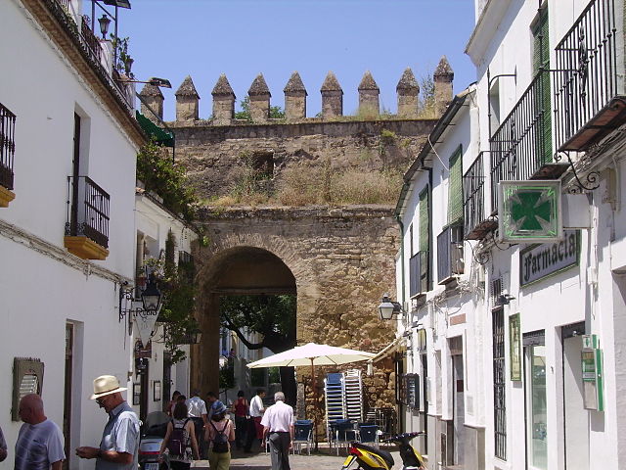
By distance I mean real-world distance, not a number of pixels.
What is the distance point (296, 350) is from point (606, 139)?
13.1 meters

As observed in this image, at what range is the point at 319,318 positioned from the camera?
22688 mm

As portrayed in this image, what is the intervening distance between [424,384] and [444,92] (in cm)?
1045

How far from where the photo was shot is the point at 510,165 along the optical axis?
381 inches

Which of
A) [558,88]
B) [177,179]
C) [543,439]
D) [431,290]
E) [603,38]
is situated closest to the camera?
[603,38]

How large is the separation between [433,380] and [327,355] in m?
3.37

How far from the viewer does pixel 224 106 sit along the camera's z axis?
1011 inches

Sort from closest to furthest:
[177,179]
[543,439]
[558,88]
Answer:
[558,88], [543,439], [177,179]

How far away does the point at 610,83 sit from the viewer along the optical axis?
6.27 metres

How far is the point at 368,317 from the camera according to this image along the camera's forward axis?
2266cm

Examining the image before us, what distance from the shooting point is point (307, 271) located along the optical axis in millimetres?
22781

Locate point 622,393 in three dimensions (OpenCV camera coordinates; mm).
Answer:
(2244, 1145, 6836)

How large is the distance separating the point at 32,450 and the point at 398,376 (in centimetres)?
1514

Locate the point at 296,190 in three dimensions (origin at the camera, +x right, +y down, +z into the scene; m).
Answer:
(-0.42, -1.16, 24.58)

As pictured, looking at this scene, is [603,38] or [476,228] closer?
[603,38]

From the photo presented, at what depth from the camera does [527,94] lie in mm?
8891

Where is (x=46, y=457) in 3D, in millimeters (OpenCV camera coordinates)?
(-1967, 1642, 6957)

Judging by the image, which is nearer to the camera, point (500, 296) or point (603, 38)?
point (603, 38)

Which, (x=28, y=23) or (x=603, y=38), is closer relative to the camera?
(x=603, y=38)

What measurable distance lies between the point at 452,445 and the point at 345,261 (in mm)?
9188

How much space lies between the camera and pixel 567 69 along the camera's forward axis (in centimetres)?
749

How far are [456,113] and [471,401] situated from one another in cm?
390

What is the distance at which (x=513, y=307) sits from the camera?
10.4 metres
